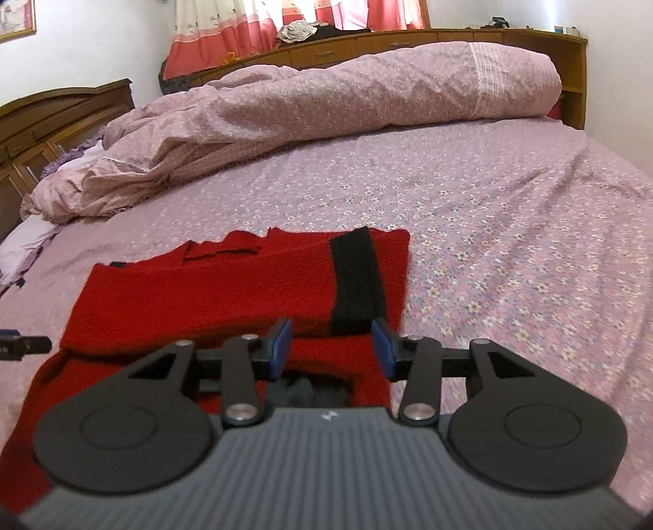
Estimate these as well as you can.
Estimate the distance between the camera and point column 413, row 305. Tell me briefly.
Close to 248 mm.
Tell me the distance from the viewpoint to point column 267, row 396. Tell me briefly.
195 mm, roughly.
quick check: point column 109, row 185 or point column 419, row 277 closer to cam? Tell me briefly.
point column 419, row 277
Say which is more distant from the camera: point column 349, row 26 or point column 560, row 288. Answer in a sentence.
Point column 349, row 26 is more distant.
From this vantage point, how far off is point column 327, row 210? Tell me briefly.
Roughly 418 mm from the viewpoint.
